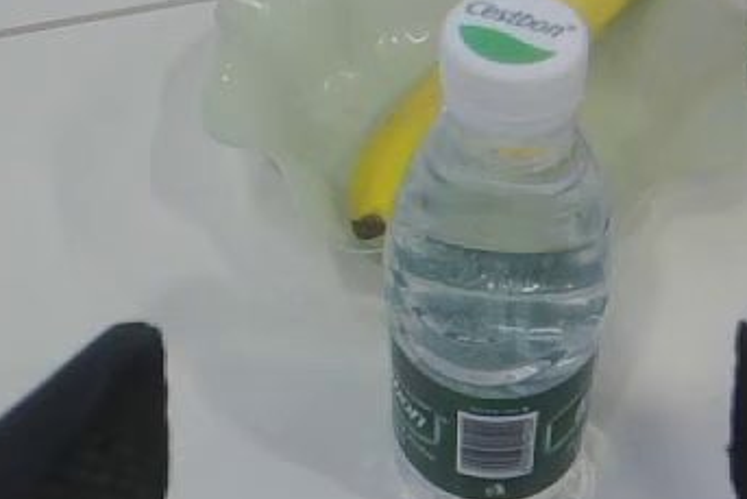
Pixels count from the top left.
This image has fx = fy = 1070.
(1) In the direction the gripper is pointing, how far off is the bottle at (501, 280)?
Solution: 0.120 metres
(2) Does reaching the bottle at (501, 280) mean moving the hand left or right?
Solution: right
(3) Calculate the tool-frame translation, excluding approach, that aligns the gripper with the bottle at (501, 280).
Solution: 0.014 metres to the right; 0.055 metres down
